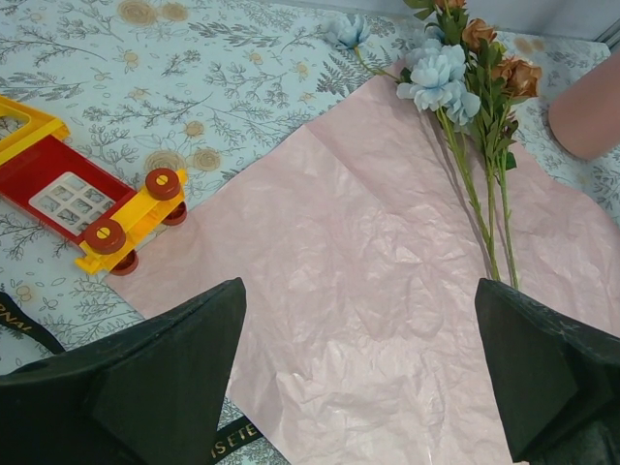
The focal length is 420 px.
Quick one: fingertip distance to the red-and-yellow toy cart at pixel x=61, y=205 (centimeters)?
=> 35.5 cm from the fingertips.
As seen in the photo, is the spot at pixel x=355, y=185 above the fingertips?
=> Yes.
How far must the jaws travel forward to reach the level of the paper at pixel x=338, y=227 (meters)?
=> 0.227 m in the pointing direction.
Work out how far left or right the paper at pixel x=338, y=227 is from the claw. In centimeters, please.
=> That's 3.0 cm to the left.
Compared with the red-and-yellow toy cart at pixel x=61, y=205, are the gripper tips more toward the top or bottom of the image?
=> The gripper tips are nearer the bottom of the image than the red-and-yellow toy cart at pixel x=61, y=205.
